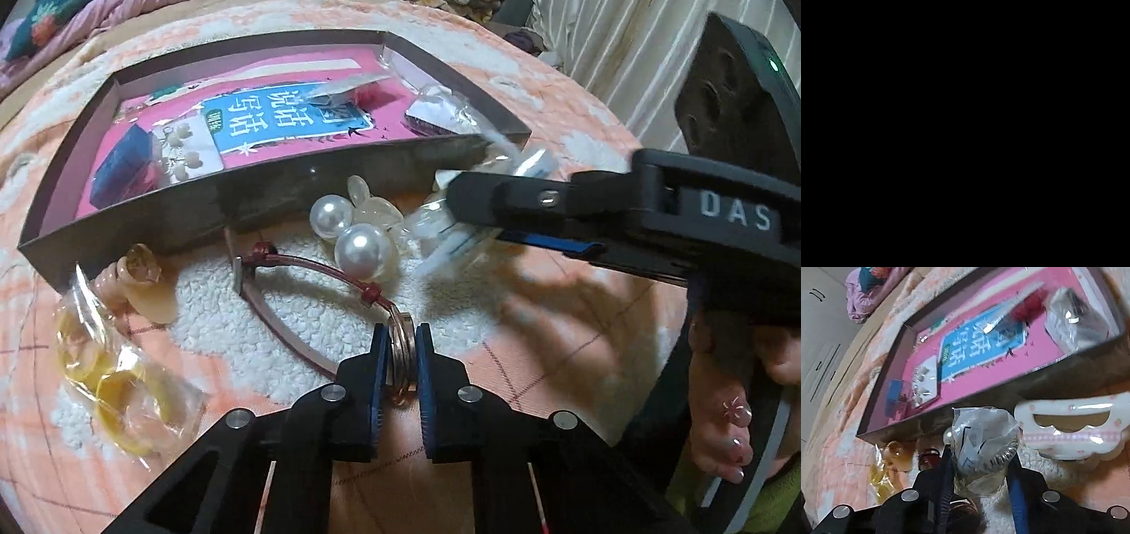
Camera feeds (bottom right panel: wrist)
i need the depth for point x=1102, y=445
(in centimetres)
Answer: It's 9.6 cm away.
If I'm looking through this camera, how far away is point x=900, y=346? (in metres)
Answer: Around 0.369 m.
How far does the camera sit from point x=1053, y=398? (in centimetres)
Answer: It's about 14.0 cm away.
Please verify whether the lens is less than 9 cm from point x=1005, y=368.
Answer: Nope
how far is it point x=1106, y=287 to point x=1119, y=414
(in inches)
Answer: Just about 3.2 in.
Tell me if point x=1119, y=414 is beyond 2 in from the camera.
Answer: Yep
